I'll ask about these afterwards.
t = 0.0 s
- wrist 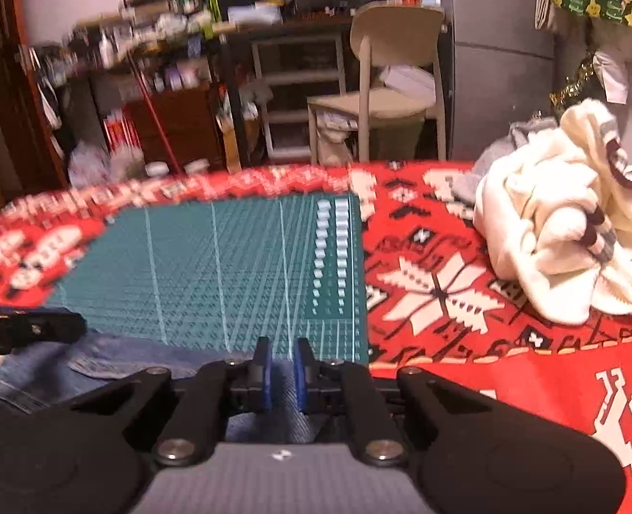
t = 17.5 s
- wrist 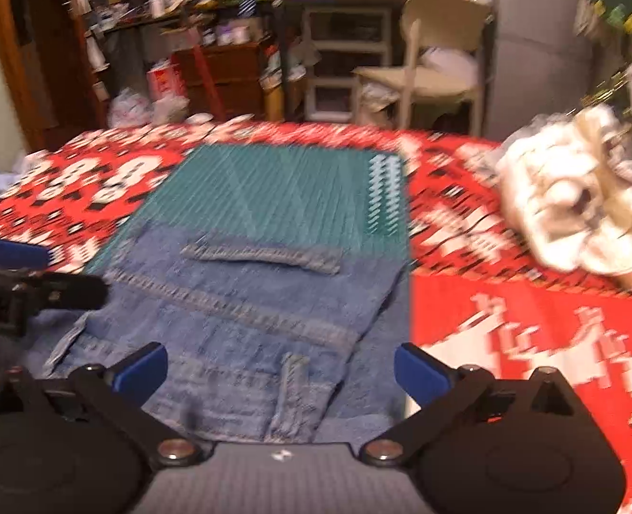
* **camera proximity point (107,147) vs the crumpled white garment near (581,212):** crumpled white garment near (581,212)
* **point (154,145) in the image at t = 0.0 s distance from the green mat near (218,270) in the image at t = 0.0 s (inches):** 67
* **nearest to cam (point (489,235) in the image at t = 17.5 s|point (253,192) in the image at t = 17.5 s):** point (489,235) in the image at t = 17.5 s
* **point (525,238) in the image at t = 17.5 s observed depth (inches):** 13
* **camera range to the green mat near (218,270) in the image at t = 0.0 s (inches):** 12
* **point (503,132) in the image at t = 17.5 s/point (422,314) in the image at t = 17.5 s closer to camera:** point (422,314) in the image at t = 17.5 s
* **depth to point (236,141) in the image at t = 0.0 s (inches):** 67
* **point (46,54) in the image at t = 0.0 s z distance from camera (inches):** 56
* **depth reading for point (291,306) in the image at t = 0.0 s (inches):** 10
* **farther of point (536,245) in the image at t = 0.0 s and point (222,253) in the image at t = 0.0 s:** point (222,253) in the image at t = 0.0 s
